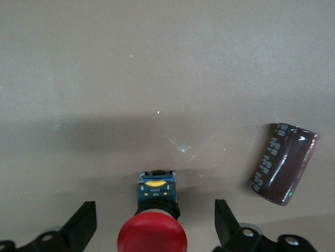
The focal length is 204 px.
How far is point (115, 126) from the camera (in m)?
0.18
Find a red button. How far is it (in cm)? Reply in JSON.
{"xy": [152, 239], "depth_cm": 10.7}
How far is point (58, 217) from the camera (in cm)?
19.0
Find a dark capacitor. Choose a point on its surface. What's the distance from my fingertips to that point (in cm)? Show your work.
Where the fingertips would meet: at (156, 204), depth: about 16.4 cm
Dark capacitor: at (284, 163), depth: about 16.1 cm
Ahead = object depth - fingertip depth = 16.1 - 16.4 = -0.3 cm
Right of the fingertips: about 10.2 cm
Down from the fingertips: about -3.5 cm
Distance = sqrt(ahead^2 + right^2 + down^2) = sqrt((-0.3)^2 + 10.2^2 + (-3.5)^2) = 10.8 cm
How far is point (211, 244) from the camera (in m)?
0.20
